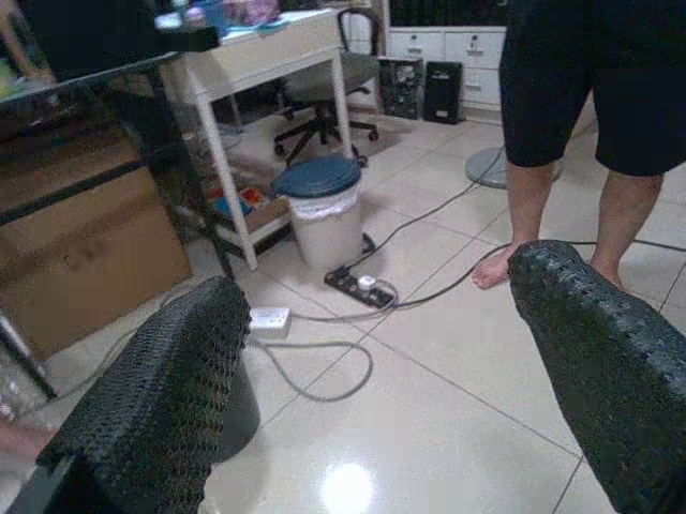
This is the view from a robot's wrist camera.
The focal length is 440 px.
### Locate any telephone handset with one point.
No telephone handset in view

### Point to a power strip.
(356, 286)

